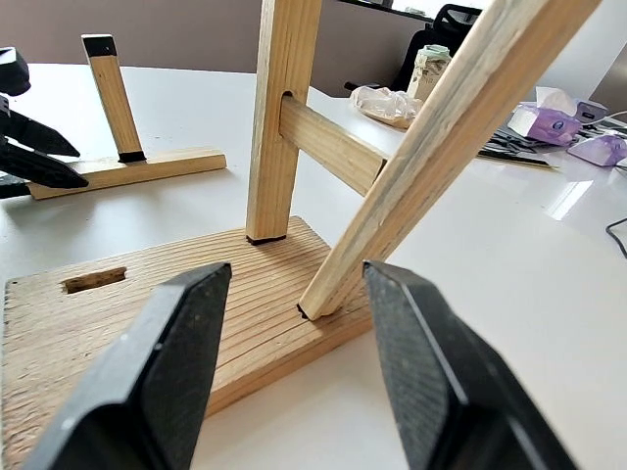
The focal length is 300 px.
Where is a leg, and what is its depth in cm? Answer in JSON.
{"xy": [516, 38], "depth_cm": 9.2}
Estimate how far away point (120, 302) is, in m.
0.193
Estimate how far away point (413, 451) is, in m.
0.068
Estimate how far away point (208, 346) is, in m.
0.082
